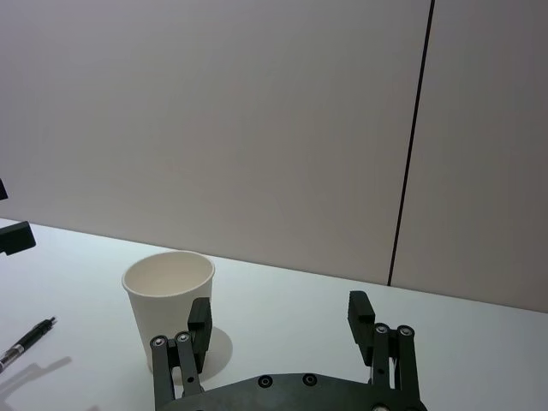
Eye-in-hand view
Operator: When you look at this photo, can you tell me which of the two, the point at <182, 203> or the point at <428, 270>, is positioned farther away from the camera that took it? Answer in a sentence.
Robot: Comparing how far the point at <182, 203> and the point at <428, 270> are from the camera, the farther is the point at <182, 203>.
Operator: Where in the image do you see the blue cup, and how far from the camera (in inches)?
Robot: There isn't a blue cup in this view.
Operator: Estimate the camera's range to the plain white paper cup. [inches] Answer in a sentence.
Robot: Looking through the camera, the plain white paper cup is about 11.8 in away.
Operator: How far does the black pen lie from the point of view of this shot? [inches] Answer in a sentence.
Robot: The distance from the camera to the black pen comes out to 15.4 in.
